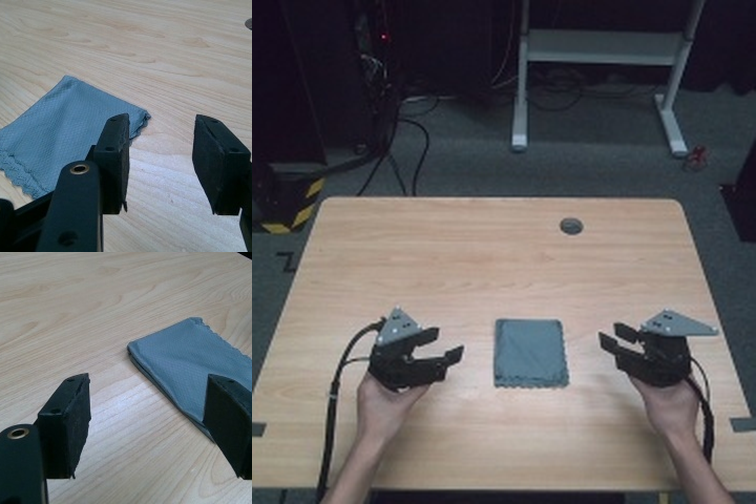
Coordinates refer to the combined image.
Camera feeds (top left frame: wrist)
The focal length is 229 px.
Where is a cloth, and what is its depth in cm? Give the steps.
Location: (63, 132)
Edges: (8, 179), (112, 97)
Apparent size = √((112 − 8)² + (179 − 97)²) = 132 px
True size ≈ 12.7 cm
Depth = focal length × true size / apparent size = 229 × 12.7 / 132 = 22.0 cm
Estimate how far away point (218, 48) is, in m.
0.301
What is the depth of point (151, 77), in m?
0.274
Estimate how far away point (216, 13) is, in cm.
36.7
